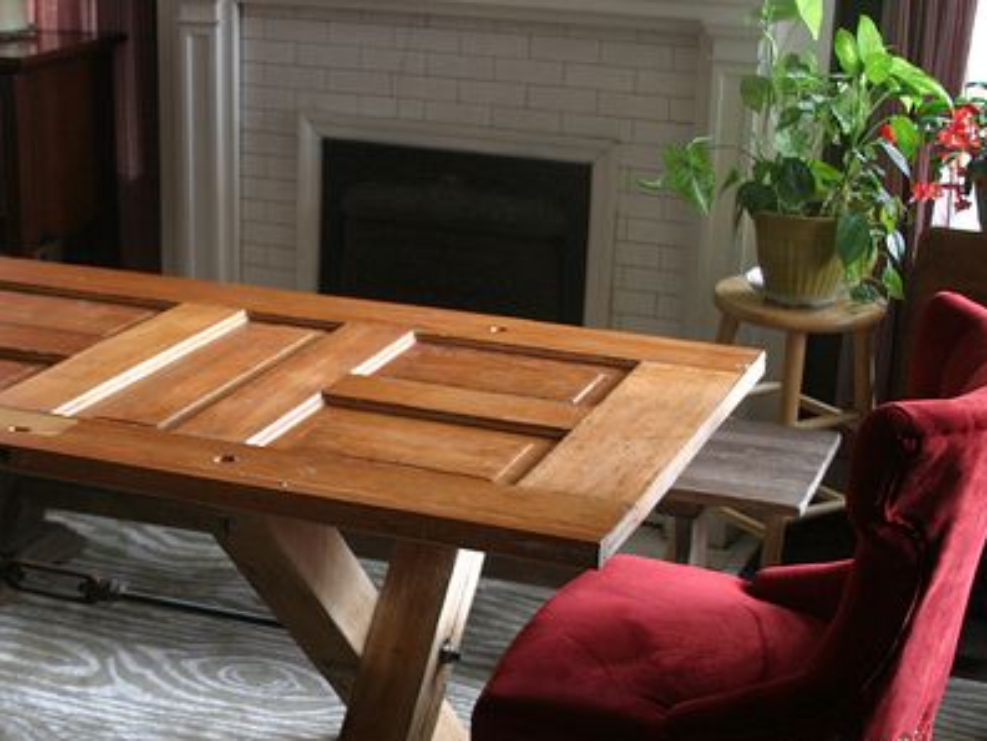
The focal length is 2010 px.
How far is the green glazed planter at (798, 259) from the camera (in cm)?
371.7
